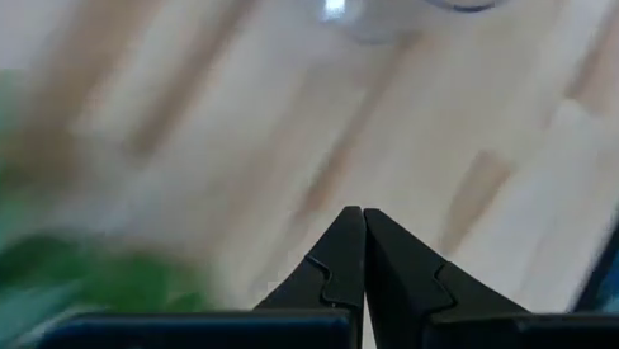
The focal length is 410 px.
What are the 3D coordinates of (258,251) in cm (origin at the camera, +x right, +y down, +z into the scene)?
(-3.2, 4.9, 26.6)

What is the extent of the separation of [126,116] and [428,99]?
0.642 feet

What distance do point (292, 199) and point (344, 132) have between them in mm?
56

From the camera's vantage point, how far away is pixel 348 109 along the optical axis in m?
0.27

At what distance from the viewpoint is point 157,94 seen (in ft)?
0.81

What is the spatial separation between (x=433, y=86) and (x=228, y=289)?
19.3 centimetres

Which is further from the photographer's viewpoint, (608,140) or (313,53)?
(608,140)

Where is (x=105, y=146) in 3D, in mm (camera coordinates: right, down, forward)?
(-118, -16, 243)

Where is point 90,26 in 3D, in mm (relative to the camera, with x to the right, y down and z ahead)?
(-125, -85, 237)

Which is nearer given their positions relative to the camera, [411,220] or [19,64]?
[19,64]

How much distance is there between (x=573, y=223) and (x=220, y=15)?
0.31 metres

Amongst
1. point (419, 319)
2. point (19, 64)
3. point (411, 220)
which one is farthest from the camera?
point (411, 220)

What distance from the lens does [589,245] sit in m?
0.32

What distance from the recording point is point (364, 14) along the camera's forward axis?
270 millimetres

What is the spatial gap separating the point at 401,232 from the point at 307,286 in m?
0.03

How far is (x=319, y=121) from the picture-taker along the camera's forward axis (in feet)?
0.88

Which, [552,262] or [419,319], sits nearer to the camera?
[419,319]

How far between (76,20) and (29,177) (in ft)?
0.30

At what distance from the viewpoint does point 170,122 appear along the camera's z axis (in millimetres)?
250

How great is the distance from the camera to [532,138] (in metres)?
0.30

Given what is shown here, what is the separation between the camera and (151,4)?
243mm

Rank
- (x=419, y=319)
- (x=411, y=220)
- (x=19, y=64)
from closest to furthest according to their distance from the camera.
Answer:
(x=419, y=319)
(x=19, y=64)
(x=411, y=220)

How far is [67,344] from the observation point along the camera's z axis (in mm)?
36
